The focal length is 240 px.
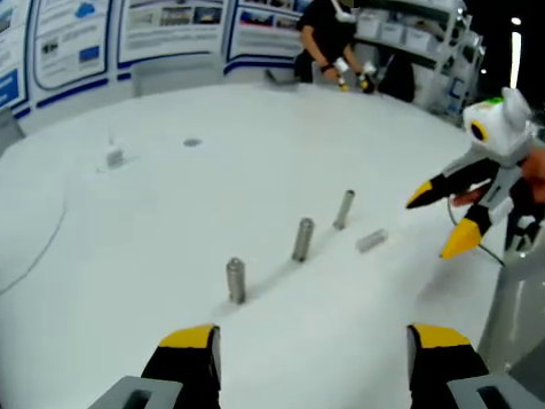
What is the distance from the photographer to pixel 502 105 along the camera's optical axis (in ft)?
0.48

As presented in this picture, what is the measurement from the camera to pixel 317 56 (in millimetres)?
1204

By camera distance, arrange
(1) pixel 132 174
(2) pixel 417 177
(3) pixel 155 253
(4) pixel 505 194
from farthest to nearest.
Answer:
(2) pixel 417 177 > (1) pixel 132 174 > (3) pixel 155 253 > (4) pixel 505 194

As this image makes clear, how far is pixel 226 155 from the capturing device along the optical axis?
456mm

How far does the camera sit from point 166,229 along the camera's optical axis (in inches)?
11.41

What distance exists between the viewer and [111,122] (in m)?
0.59

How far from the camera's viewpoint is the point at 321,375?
169 mm

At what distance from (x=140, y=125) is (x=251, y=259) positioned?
0.52 meters

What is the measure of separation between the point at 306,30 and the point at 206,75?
72.1 centimetres

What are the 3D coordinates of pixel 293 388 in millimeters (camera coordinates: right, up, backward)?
(11, -152, -159)

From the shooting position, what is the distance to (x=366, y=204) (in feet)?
1.23

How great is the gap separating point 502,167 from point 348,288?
224 mm

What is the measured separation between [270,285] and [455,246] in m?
0.19

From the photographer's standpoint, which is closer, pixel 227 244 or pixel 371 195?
pixel 227 244

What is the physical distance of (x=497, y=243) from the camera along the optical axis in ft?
1.05

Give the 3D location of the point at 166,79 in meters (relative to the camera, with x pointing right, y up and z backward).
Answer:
(-0.466, 0.523, -0.866)

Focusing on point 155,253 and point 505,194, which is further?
point 155,253

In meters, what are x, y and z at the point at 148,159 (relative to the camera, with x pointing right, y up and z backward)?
(-0.242, 0.086, -0.421)

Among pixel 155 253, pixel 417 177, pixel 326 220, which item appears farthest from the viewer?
pixel 417 177

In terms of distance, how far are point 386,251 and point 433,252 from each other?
84 mm

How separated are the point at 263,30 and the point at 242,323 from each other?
251.7 cm

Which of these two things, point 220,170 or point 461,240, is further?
point 220,170

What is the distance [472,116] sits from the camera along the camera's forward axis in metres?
0.18
